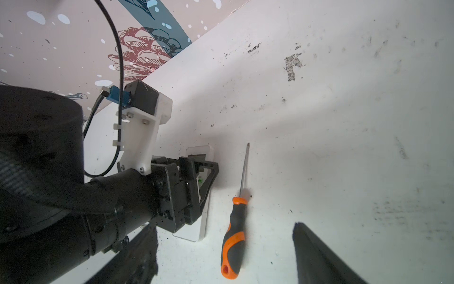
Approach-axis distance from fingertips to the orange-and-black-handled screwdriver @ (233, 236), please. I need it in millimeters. 55 millimeters
